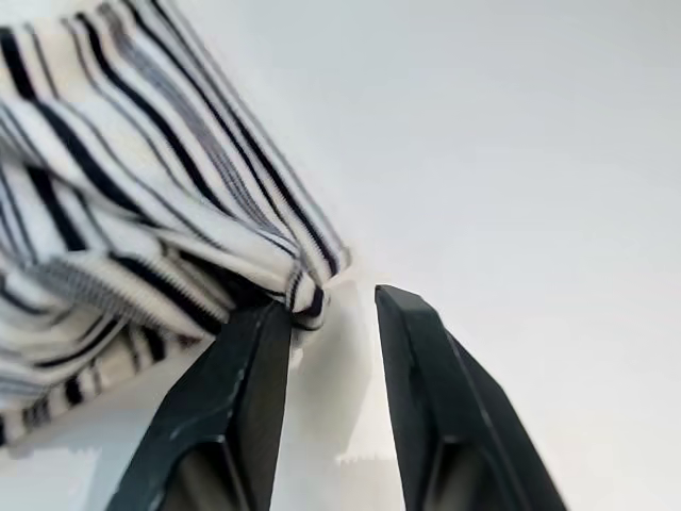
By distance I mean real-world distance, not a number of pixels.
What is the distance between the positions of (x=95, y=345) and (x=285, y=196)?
73mm

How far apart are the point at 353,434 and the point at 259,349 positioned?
0.052 metres

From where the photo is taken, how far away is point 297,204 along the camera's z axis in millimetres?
120

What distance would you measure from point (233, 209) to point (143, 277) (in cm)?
4.0

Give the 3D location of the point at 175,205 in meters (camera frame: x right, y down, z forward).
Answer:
(-0.047, -0.019, 0.092)

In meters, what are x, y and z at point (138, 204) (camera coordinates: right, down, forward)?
(-0.055, -0.019, 0.089)

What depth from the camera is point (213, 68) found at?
0.134 meters

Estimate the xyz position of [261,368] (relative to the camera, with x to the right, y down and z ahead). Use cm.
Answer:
(-1.6, 2.0, 6.7)

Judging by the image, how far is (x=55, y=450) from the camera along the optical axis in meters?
0.085

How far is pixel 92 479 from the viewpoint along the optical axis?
0.283 feet

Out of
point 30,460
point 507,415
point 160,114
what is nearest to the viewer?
point 507,415

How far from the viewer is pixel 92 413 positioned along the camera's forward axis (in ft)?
0.280

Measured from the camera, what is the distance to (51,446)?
0.279 feet

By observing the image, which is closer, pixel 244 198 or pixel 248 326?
pixel 248 326

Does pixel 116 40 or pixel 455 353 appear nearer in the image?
pixel 455 353

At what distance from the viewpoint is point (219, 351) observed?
0.216 ft

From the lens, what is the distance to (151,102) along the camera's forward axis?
0.388ft

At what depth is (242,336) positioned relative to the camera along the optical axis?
0.069m

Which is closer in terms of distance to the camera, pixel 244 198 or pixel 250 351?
pixel 250 351

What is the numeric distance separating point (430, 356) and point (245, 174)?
9.2 cm

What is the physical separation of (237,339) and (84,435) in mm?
58

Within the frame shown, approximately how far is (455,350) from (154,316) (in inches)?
2.75

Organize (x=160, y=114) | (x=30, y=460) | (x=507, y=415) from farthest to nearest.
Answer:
(x=160, y=114) → (x=30, y=460) → (x=507, y=415)
